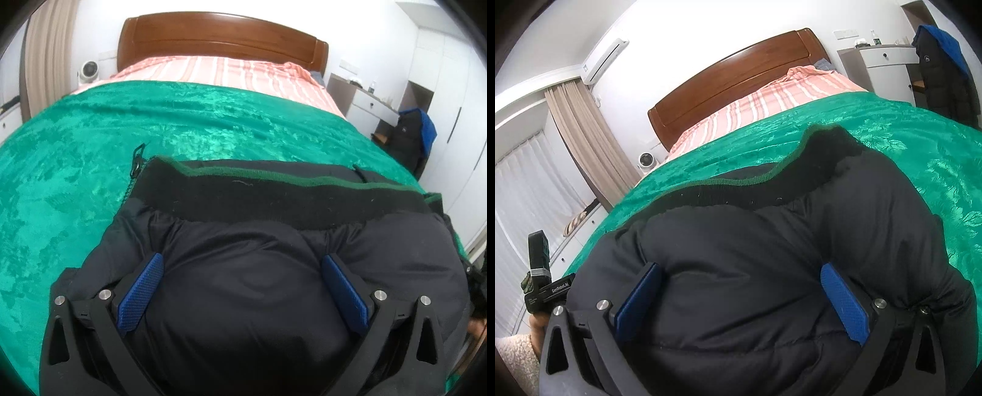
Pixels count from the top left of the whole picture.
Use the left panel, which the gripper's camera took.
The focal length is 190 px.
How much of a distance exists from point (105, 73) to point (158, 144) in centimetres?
190.4

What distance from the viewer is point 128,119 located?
345mm

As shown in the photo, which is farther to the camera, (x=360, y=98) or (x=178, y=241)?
(x=360, y=98)

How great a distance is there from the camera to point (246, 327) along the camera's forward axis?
0.076 meters

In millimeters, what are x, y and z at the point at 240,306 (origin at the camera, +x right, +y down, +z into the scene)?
(0, 55, 87)

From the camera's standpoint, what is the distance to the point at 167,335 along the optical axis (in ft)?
0.221

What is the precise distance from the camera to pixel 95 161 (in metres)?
0.227

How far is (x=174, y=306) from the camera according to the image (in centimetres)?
8.2

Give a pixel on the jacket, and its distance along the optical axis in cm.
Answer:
[250, 293], 9.4 cm

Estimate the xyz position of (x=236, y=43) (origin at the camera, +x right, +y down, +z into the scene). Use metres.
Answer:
(-0.031, -1.312, 1.149)

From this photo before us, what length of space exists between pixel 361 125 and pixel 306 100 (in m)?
0.816

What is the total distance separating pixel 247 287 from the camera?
97 mm

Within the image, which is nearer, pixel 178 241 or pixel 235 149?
pixel 178 241

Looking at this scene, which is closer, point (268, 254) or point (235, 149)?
point (268, 254)

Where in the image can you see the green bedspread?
[76, 170]

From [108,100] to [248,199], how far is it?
1.976ft

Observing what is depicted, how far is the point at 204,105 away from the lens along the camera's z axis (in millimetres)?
479

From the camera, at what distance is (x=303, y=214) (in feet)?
0.430

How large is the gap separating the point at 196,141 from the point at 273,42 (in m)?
1.568
